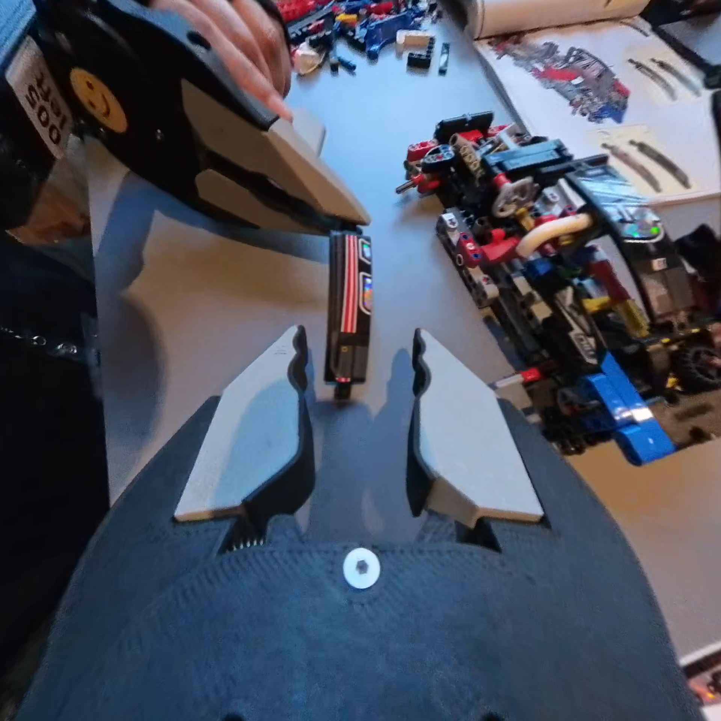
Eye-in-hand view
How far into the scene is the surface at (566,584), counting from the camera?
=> 51 millimetres
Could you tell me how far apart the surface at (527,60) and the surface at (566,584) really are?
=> 433 millimetres
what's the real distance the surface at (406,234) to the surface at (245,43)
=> 135 millimetres
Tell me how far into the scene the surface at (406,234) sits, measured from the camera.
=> 223 millimetres
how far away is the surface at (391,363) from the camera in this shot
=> 186 millimetres
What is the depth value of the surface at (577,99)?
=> 279 millimetres
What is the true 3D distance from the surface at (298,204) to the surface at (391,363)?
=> 109 millimetres
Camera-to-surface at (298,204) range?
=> 178 millimetres
